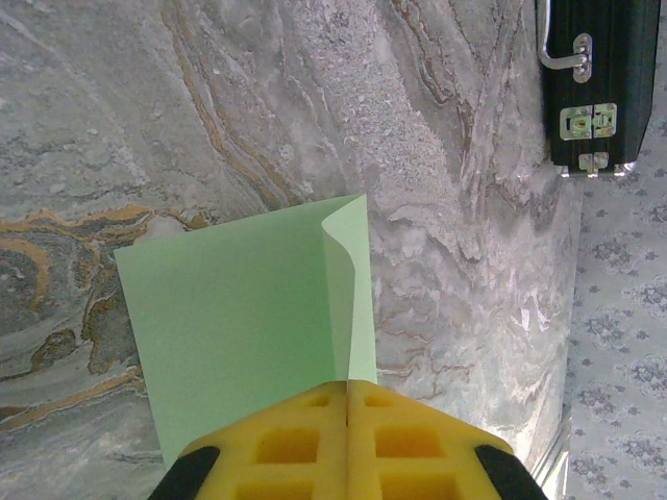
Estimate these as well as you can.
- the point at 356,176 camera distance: 17 centimetres
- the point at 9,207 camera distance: 8 centimetres
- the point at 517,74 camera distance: 31 centimetres
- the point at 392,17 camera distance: 18 centimetres
